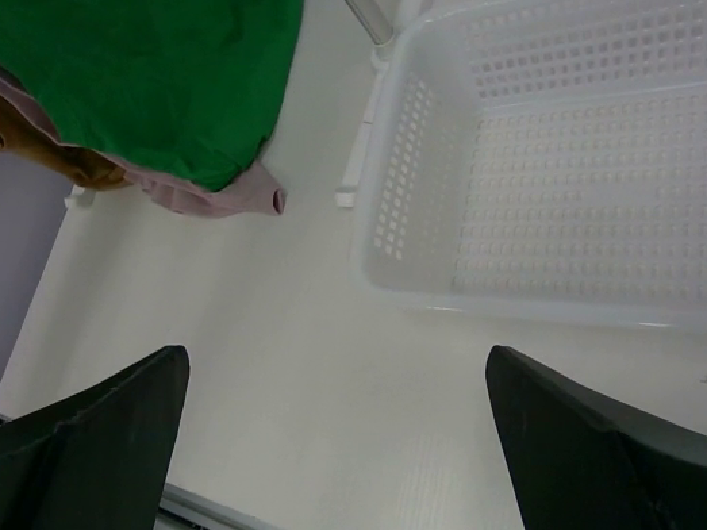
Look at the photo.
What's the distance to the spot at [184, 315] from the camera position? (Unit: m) 0.623 meters.
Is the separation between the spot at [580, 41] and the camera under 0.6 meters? Yes.
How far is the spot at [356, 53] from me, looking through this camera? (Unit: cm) 63.8 centimeters.
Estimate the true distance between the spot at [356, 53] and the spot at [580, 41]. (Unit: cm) 28.4 centimeters.
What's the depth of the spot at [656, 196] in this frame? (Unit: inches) 16.2 inches.
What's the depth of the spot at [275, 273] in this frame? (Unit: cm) 57.8 centimeters.
